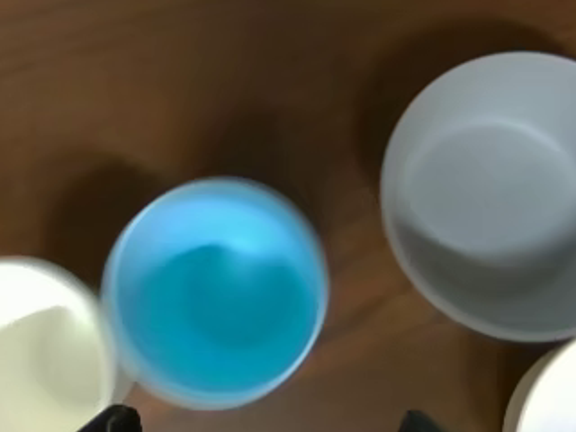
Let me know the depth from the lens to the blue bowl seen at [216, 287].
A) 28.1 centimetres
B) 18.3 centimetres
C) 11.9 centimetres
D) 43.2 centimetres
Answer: A
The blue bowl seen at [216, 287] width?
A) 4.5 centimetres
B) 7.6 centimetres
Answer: B
